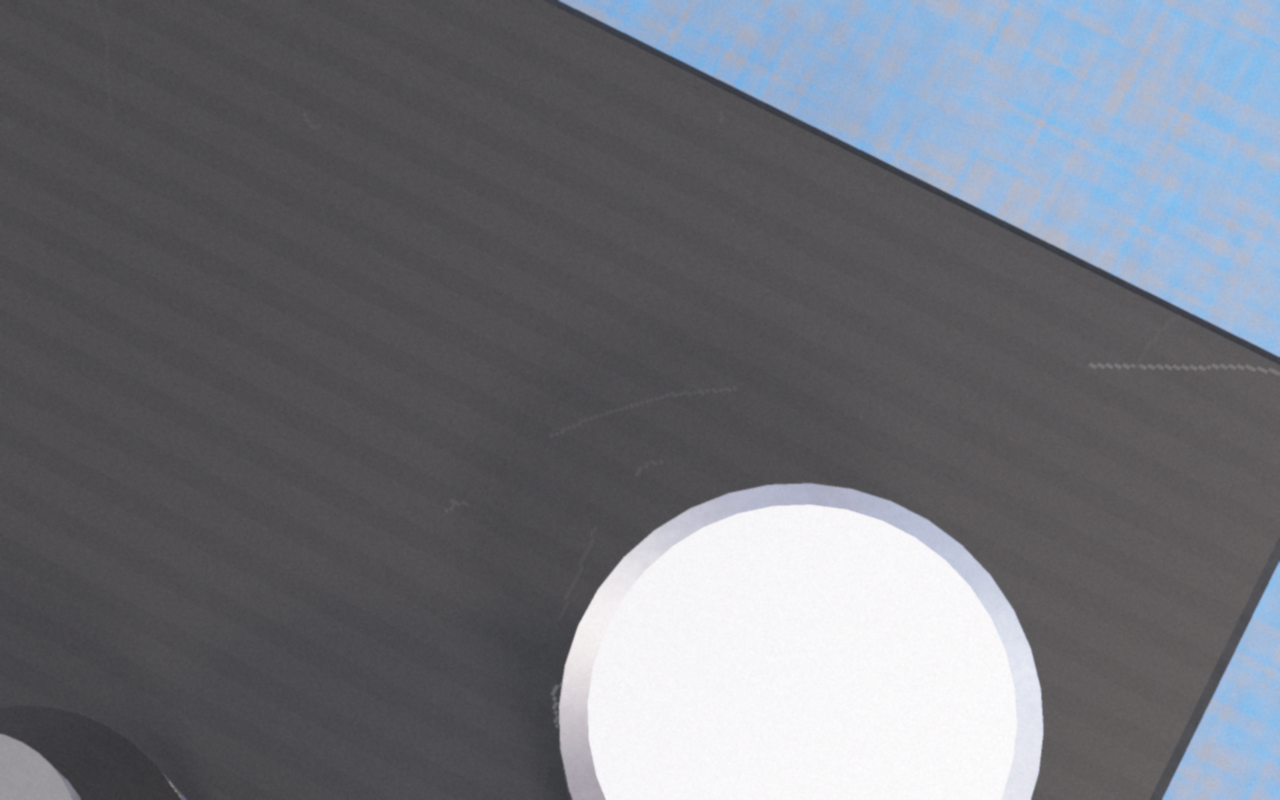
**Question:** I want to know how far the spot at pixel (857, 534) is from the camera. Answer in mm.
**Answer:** 486 millimetres.

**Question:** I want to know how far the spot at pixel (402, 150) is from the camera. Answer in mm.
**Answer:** 629 millimetres.

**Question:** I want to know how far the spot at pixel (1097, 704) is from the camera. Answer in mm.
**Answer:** 603 millimetres.

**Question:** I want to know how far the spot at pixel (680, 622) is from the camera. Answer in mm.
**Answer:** 483 millimetres.

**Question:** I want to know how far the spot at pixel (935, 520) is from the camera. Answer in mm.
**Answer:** 611 millimetres.

